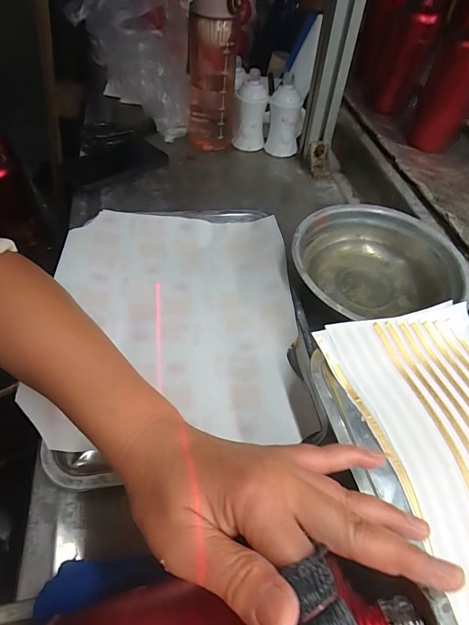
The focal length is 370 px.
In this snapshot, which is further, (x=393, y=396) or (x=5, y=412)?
(x=5, y=412)

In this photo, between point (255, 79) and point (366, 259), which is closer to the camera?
point (366, 259)

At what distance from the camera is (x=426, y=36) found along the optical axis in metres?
0.623

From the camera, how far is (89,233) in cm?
46.7

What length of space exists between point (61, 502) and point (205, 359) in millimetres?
176

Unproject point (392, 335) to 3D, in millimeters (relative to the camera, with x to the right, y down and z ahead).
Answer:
(150, 22, 349)

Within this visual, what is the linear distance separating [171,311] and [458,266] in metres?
0.337

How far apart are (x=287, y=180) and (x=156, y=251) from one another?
278 millimetres

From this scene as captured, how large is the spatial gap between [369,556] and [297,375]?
213mm

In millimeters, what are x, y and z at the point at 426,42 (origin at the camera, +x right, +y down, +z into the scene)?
(329, -462, 627)

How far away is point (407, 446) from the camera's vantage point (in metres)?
0.299

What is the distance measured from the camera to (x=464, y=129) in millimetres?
643

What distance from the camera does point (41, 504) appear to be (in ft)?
0.952

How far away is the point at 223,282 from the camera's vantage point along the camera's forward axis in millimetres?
460

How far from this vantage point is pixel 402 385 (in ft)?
1.065

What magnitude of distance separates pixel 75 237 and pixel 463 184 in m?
0.584

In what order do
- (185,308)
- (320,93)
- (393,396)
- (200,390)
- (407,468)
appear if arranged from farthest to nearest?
1. (320,93)
2. (185,308)
3. (200,390)
4. (393,396)
5. (407,468)

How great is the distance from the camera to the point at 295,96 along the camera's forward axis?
0.601m

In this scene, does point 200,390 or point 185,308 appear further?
point 185,308

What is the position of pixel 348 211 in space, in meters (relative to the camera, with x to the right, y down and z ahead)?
(0.151, -0.133, 0.483)

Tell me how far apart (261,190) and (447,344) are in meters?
0.377

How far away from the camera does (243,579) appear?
0.486 feet

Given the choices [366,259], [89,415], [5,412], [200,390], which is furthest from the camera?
[5,412]
